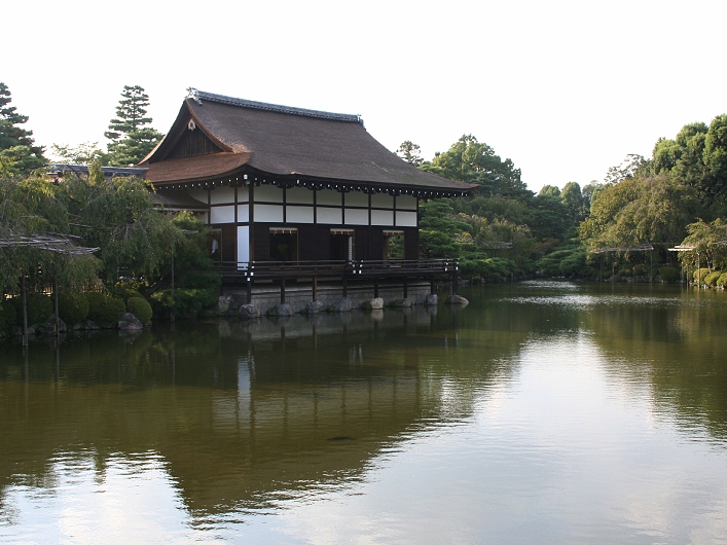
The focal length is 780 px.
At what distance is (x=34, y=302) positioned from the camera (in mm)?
18463

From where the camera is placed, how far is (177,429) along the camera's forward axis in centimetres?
995

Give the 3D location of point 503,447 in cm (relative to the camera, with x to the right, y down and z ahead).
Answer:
(164, 205, 910)

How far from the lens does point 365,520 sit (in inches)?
273

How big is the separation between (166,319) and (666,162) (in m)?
43.8

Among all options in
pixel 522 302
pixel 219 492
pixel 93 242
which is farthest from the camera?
pixel 522 302

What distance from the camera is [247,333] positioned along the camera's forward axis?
19.6m

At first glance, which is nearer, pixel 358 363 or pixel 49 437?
pixel 49 437

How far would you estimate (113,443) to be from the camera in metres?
9.33

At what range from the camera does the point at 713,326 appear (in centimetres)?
2116

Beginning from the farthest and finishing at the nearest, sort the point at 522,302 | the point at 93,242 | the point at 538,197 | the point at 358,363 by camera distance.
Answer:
1. the point at 538,197
2. the point at 522,302
3. the point at 93,242
4. the point at 358,363

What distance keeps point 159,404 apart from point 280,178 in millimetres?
13192

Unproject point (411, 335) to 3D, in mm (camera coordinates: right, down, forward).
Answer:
(1212, 1585, 19538)

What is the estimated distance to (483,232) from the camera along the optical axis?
48.1m

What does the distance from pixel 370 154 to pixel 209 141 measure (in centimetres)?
649

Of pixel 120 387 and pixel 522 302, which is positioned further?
pixel 522 302

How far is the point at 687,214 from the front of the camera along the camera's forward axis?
47.3 meters

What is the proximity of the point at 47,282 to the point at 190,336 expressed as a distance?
3.49 meters

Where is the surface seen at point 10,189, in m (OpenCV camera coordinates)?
(-7.76, -1.82, 17.21)

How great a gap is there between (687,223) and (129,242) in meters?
37.3

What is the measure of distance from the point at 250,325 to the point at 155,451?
40.8ft

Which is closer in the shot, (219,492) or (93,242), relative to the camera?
(219,492)

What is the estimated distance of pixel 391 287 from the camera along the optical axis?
91.6 ft
